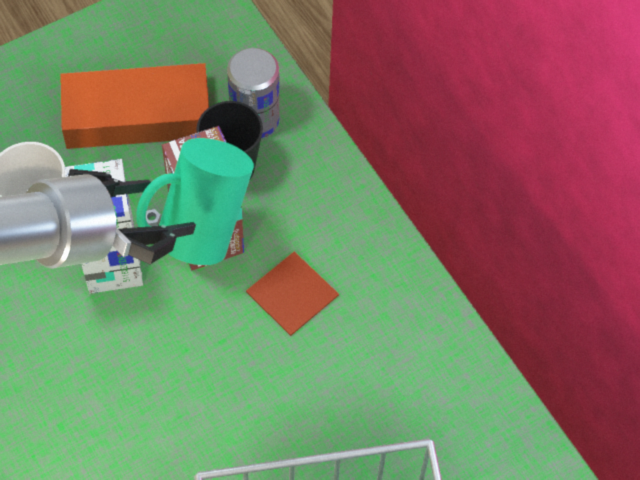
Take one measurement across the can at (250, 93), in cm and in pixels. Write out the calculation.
Physical span ≈ 6.4 cm
Endpoints: (229, 94), (278, 92)
Span in pixels = sqrt((278 - 229)^2 + (94 - 92)^2) = 49 px
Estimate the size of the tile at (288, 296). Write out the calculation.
Physical span ≈ 8.1 cm
Endpoints: (270, 315), (314, 271)
Span in pixels = sqrt((314 - 270)^2 + (315 - 271)^2) = 62 px
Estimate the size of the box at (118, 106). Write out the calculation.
Physical span ≈ 19.0 cm
Endpoints: (61, 111), (207, 100)
Span in pixels = sqrt((207 - 61)^2 + (111 - 100)^2) = 146 px
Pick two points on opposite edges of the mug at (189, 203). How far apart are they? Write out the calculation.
Physical span ≈ 12.5 cm
Endpoints: (173, 256), (210, 139)
Span in pixels = sqrt((210 - 173)^2 + (256 - 139)^2) = 123 px
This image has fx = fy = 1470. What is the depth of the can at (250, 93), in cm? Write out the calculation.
Depth = focal length * physical span / span in pixels = 1470 * 6.4 / 49 = 192.0 cm
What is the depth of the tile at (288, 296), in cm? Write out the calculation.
Depth = focal length * physical span / span in pixels = 1470 * 8.1 / 62 = 192.0 cm
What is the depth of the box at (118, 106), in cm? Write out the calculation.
Depth = focal length * physical span / span in pixels = 1470 * 19.0 / 146 = 191.3 cm
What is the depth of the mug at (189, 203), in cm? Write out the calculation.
Depth = focal length * physical span / span in pixels = 1470 * 12.5 / 123 = 149.4 cm
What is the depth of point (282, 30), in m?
2.92
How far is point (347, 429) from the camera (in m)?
1.75
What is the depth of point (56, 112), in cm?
196.4
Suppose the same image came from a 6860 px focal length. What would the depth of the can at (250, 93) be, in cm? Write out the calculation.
Depth = focal length * physical span / span in pixels = 6860 * 6.4 / 49 = 896.0 cm
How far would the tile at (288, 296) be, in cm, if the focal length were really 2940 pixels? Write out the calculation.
Depth = focal length * physical span / span in pixels = 2940 * 8.1 / 62 = 384.1 cm
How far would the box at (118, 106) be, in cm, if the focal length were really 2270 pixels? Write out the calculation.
Depth = focal length * physical span / span in pixels = 2270 * 19.0 / 146 = 295.4 cm
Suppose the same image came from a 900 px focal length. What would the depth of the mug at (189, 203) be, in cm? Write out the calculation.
Depth = focal length * physical span / span in pixels = 900 * 12.5 / 123 = 91.5 cm
